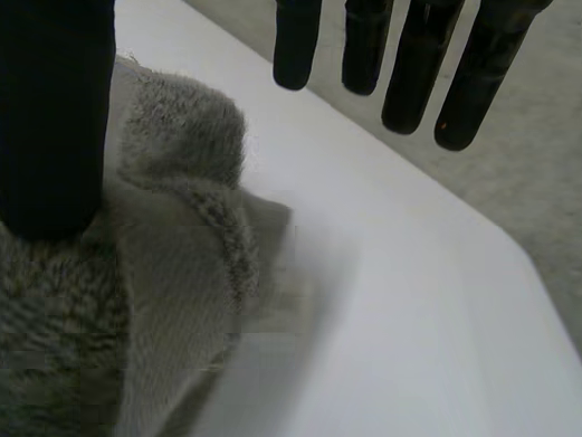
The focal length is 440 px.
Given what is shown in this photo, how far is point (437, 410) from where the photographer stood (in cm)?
21.5

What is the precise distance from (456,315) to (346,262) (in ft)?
0.307

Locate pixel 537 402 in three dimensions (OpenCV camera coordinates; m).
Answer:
(0.154, 0.115, 0.275)

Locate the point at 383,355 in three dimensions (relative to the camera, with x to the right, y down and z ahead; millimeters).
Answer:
(47, 69, 223)

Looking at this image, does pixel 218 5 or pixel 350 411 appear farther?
pixel 218 5

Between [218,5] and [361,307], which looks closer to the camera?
[361,307]

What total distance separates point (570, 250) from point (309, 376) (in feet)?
1.731

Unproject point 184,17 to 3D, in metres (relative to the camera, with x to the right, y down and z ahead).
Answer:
(-0.133, -0.252, 0.542)

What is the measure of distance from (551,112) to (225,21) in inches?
16.69

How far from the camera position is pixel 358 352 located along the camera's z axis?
0.214 m

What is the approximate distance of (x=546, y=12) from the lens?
481mm

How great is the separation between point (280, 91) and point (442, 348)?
0.367m

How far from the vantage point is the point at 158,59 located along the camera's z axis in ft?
1.408

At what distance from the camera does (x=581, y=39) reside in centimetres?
48.2

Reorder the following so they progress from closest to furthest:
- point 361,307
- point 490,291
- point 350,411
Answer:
point 350,411 → point 361,307 → point 490,291

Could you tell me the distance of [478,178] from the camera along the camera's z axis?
570mm

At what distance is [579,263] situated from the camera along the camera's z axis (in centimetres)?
57.7

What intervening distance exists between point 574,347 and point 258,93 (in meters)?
0.560

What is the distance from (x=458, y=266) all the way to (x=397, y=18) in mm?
319

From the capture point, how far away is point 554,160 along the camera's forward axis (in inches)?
21.15

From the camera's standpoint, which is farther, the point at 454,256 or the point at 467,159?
the point at 467,159

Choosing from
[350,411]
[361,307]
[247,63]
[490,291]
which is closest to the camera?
[350,411]

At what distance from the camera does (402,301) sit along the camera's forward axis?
0.889ft
